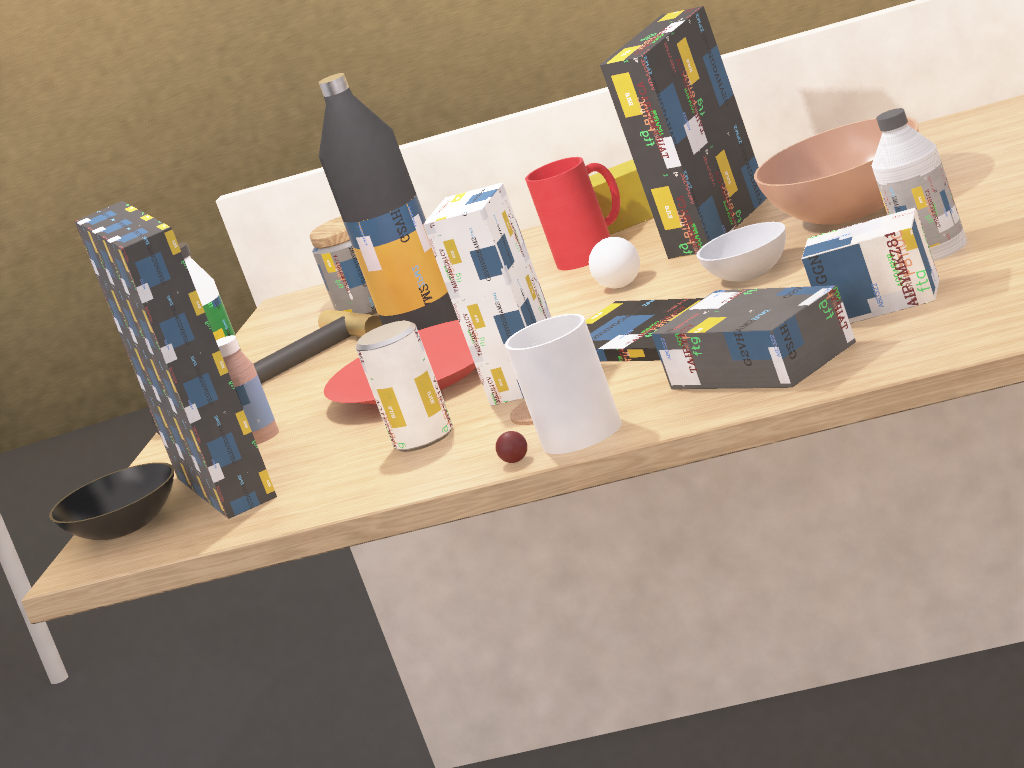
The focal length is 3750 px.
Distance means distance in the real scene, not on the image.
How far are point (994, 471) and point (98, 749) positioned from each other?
1.489 m

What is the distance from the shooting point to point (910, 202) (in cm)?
383.3

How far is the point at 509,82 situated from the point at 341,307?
7.610ft

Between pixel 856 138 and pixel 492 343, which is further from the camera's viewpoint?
pixel 856 138

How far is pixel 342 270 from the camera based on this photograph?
4374mm

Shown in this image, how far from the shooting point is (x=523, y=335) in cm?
371.6

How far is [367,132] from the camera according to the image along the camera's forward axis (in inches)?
163.53

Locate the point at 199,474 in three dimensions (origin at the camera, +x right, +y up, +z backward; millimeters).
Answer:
(-325, -94, -3905)

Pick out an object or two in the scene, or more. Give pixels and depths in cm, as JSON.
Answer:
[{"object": "bowl", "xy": [744, 251], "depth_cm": 406.2}, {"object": "can", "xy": [404, 386], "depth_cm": 382.9}]

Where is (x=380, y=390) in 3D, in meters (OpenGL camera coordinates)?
(-0.135, -0.007, -3.838)

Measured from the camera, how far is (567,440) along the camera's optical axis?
3.676 m

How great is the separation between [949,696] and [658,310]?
0.788 m

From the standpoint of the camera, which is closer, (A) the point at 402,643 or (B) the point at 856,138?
(B) the point at 856,138

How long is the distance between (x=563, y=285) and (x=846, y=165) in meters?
0.346

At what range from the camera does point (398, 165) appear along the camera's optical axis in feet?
13.699

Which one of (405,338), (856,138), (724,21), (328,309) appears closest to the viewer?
(405,338)

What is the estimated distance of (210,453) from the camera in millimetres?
3837

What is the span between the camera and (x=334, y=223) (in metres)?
4.408
